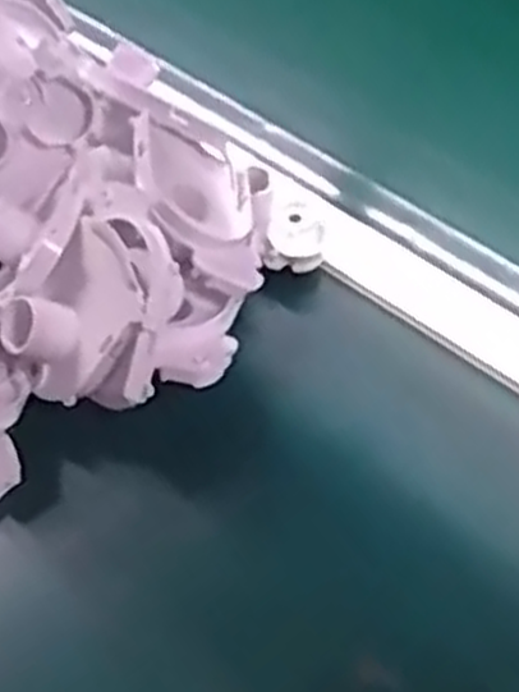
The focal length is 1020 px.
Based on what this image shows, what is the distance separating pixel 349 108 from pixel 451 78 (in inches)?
5.41

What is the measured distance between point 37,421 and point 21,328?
4.3 cm

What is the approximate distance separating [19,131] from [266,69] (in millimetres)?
575

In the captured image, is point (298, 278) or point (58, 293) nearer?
point (58, 293)

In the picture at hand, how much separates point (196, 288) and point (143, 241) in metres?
0.048

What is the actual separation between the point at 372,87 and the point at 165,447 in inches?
22.73

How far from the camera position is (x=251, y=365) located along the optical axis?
1.696 ft

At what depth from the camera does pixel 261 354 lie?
520mm

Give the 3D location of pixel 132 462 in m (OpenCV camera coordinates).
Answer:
(-0.059, 0.054, 0.474)

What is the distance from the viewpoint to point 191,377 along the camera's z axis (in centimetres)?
46.5

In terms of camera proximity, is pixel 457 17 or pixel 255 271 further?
pixel 457 17

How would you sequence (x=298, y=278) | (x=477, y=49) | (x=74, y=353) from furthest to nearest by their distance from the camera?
1. (x=477, y=49)
2. (x=298, y=278)
3. (x=74, y=353)

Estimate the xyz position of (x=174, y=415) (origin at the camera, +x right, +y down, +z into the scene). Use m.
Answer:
(-0.041, 0.033, 0.492)

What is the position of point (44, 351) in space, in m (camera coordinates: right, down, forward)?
(-0.099, 0.002, 0.475)

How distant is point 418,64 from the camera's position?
913mm

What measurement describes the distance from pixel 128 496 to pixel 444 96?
558mm

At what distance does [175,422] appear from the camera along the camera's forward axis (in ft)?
1.604

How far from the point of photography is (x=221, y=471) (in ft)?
1.563

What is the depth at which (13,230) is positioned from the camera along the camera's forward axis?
492mm

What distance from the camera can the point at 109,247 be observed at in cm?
47.0

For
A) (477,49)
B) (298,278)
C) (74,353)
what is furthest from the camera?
(477,49)

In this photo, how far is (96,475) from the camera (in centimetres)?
46.7
